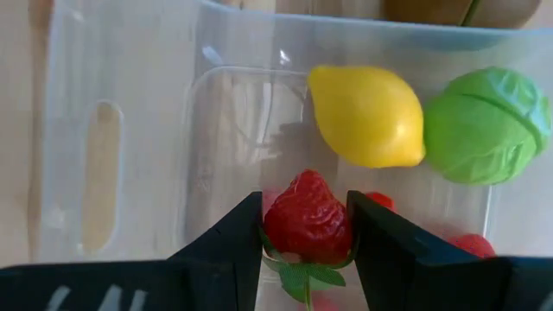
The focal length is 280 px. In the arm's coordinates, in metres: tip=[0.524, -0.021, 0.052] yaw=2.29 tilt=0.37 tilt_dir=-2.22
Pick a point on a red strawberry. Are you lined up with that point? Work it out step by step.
Red strawberry: pixel (308, 226)
Going straight down, the gripper lands at: (308, 204)
Error right in the image ≈ 0.000 m
Error up in the image ≈ -0.004 m
Image right, in the arm's axes = (cos(yaw), sin(yaw)) = (cos(2.29), sin(2.29)) = (-0.659, 0.752)
Image up, in the arm's axes = (-sin(yaw), cos(yaw)) = (-0.752, -0.659)
Move = error right · image right + error up · image up = 0.000 · (-0.659, 0.752) + (-0.004) · (-0.752, -0.659) = (0.003, 0.003) m
Goal = tip + move = (0.524, -0.021) + (0.003, 0.003) = (0.527, -0.018) m
Distance to move = √(0.003² + 0.003²) = 0.004 m
Lined up (within 0.02 m)? 0.004 < 0.02, so yes
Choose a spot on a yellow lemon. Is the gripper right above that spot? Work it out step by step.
Yellow lemon: pixel (367, 116)
Going straight down, the gripper lands at: (308, 204)
Error right in the image ≈ 0.025 m
Error up in the image ≈ 0.035 m
Image right, in the arm's axes = (cos(yaw), sin(yaw)) = (cos(2.29), sin(2.29)) = (-0.659, 0.752)
Image up, in the arm's axes = (-sin(yaw), cos(yaw)) = (-0.752, -0.659)
Move = error right · image right + error up · image up = 0.025 · (-0.659, 0.752) + 0.035 · (-0.752, -0.659) = (-0.043, -0.004) m
Goal = tip + move = (0.524, -0.021) + (-0.043, -0.004) = (0.481, -0.025) m
Distance to move = √((-0.043)² + (-0.004)²) = 0.043 m
Lined up (within 0.02 m)? 0.043 ≥ 0.02, so no
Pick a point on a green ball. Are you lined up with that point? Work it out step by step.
Green ball: pixel (484, 114)
Going straight down, the gripper lands at: (308, 204)
Error right in the image ≈ 0.071 m
Error up in the image ≈ 0.036 m
Image right, in the arm's axes = (cos(yaw), sin(yaw)) = (cos(2.29), sin(2.29)) = (-0.659, 0.752)
Image up, in the arm's axes = (-sin(yaw), cos(yaw)) = (-0.752, -0.659)
Move = error right · image right + error up · image up = 0.071 · (-0.659, 0.752) + 0.036 · (-0.752, -0.659) = (-0.074, 0.030) m
Goal = tip + move = (0.524, -0.021) + (-0.074, 0.030) = (0.450, 0.009) m
Distance to move = √((-0.074)² + 0.030²) = 0.080 m
Lined up (within 0.02 m)? 0.080 ≥ 0.02, so no
